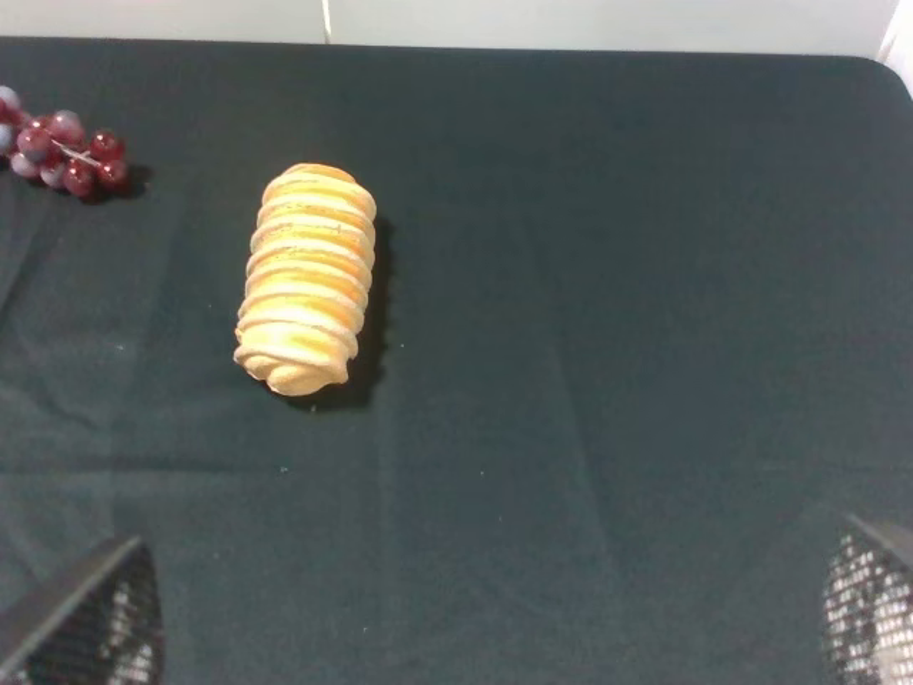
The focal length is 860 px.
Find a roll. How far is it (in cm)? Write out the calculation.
Location: (307, 278)
Opposite edges: (245, 269), (369, 292)
Span in pixels = sqrt((369 - 245)**2 + (292 - 269)**2) = 126 px
Real span ~ 6.5 cm
Distance from the camera = focal length * real span / span in pixels = 860 * 6.5 / 126 = 44.4 cm
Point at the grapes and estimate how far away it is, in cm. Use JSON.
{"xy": [64, 150], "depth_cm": 49.9}
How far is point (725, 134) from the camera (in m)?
0.56
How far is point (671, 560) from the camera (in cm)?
37.1
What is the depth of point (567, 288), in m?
0.47
